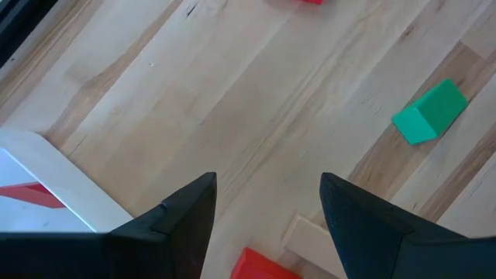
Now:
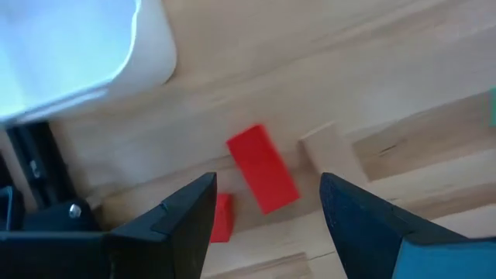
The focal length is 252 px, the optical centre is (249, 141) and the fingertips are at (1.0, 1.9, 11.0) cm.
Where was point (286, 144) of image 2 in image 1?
[276, 252]
